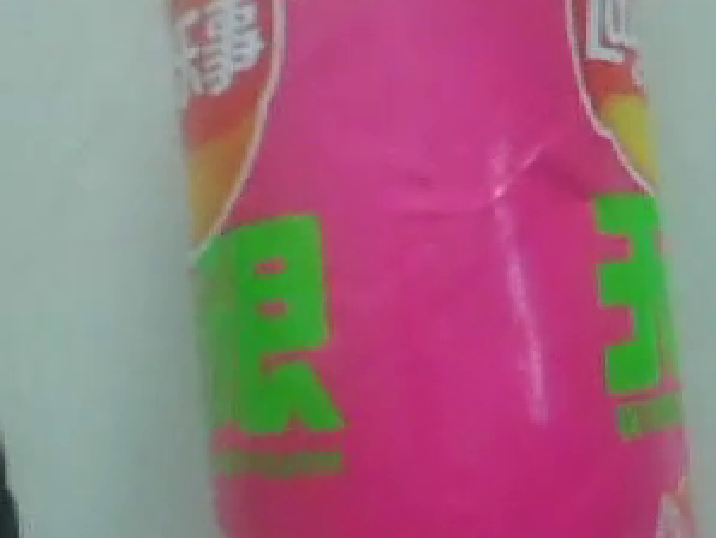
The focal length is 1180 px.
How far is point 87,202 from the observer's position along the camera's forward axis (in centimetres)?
20.0

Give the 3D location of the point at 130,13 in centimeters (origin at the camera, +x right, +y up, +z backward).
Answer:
(-3.7, 4.3, -20.2)

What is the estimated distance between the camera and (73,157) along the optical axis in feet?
0.660

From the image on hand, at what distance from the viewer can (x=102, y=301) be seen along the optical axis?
0.198 meters

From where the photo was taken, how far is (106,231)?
0.199m

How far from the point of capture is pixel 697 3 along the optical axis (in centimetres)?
19.2

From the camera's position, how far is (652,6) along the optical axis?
0.633 feet

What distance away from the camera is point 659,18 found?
19.3cm

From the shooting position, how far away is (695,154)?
18.9 centimetres

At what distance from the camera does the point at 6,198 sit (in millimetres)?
202
